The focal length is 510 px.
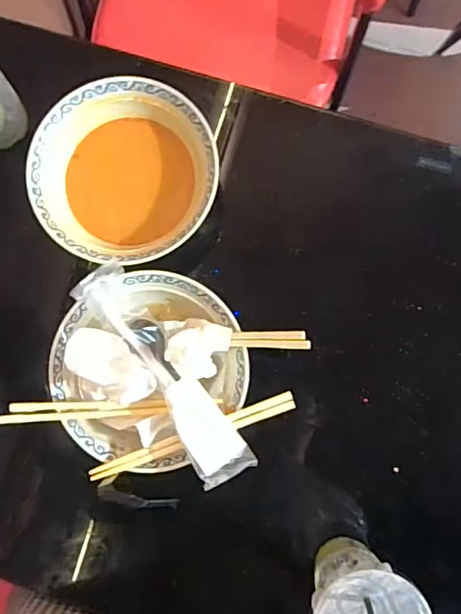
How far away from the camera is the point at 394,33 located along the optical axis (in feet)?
4.349

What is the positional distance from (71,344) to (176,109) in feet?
0.830

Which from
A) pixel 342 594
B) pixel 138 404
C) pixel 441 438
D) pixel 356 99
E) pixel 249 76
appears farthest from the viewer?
pixel 356 99

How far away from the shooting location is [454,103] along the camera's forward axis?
1.352 m

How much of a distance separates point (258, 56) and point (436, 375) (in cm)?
68.0

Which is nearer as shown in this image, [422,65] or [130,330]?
[130,330]

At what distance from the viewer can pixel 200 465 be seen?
439 mm

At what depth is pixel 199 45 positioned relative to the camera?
3.096ft

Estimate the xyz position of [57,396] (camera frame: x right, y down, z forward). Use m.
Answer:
(-0.165, 0.085, 0.479)

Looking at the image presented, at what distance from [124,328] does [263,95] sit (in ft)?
1.004

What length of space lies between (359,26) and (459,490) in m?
0.707

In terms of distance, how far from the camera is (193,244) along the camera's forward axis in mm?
619

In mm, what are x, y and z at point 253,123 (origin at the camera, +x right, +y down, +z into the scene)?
(25, -209, 576)

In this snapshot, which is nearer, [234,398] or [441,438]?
[234,398]

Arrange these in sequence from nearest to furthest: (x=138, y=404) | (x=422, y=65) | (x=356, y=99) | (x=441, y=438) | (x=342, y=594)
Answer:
(x=342, y=594), (x=138, y=404), (x=441, y=438), (x=422, y=65), (x=356, y=99)

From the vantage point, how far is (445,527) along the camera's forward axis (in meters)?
0.545

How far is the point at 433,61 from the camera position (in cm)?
137.2

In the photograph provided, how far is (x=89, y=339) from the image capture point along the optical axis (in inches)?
17.18

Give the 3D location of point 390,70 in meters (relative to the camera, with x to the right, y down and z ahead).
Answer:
(0.460, -0.683, 1.464)

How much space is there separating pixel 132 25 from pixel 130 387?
2.601ft

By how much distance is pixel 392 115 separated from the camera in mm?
1495

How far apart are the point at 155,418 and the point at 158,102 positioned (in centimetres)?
31.0
